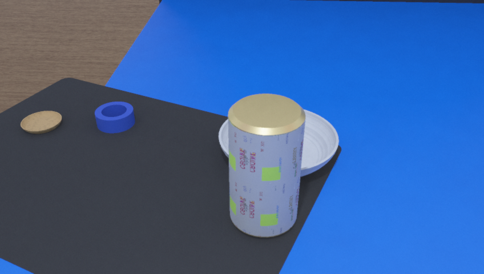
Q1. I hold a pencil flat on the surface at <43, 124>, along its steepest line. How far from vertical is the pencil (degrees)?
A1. 90

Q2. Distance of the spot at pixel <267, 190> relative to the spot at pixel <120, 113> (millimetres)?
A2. 295

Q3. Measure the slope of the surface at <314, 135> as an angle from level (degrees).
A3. 45

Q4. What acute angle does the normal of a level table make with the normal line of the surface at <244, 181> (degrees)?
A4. 90

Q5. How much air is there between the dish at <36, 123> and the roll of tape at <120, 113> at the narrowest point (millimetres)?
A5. 45

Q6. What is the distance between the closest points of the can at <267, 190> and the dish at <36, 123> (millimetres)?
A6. 270

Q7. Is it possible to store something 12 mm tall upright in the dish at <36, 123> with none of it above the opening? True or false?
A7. false

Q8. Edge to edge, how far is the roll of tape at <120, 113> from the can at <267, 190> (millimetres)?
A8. 198

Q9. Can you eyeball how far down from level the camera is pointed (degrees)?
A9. 34

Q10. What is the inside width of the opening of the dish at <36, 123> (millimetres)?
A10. 48

